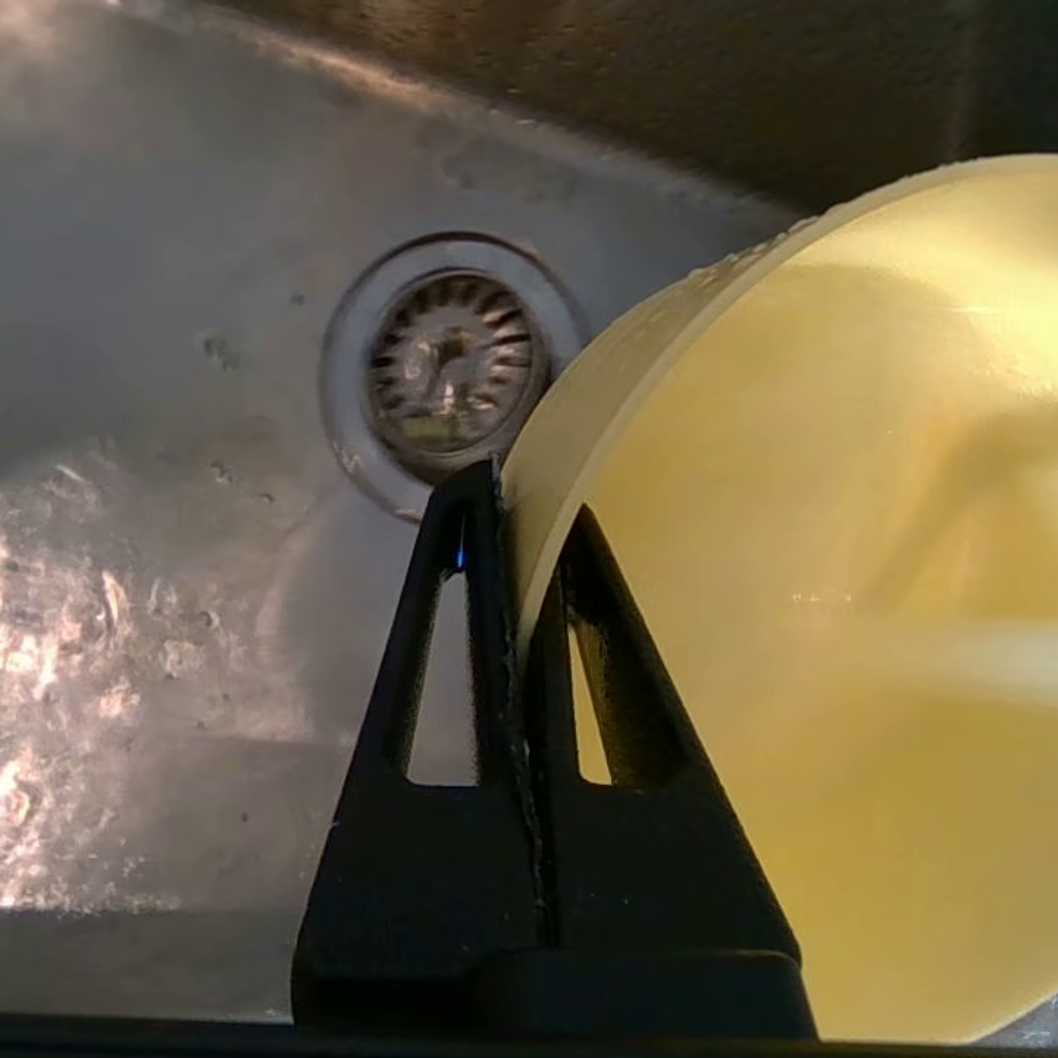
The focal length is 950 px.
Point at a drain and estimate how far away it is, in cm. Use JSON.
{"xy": [453, 335], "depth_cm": 36.9}
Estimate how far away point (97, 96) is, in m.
0.313
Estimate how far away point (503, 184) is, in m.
0.364
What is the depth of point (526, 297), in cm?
37.6
